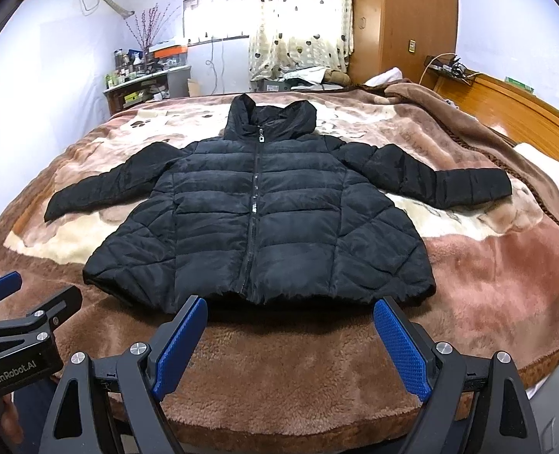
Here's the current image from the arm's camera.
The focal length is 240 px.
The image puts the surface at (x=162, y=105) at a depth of 113 centimeters.
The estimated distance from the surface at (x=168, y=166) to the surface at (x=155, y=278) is 33 centimeters.
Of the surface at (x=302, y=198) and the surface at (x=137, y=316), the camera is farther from the surface at (x=302, y=198).
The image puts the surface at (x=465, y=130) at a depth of 57 centimeters.
